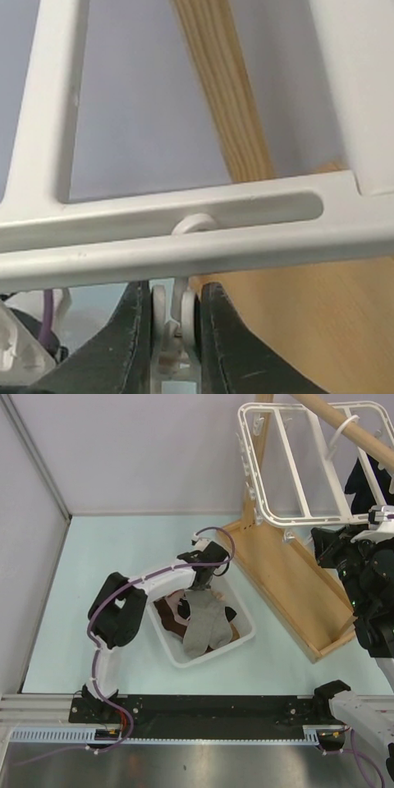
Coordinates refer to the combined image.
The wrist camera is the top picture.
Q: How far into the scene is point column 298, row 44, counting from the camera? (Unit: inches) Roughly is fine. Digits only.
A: 25
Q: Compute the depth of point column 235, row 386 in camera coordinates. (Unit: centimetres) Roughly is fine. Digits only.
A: 8
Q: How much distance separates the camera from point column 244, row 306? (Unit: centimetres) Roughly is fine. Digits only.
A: 64
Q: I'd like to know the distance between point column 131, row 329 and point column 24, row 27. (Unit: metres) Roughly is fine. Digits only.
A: 0.65
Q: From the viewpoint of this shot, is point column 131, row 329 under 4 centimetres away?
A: nope
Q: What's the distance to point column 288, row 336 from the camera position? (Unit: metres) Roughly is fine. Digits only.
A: 0.60
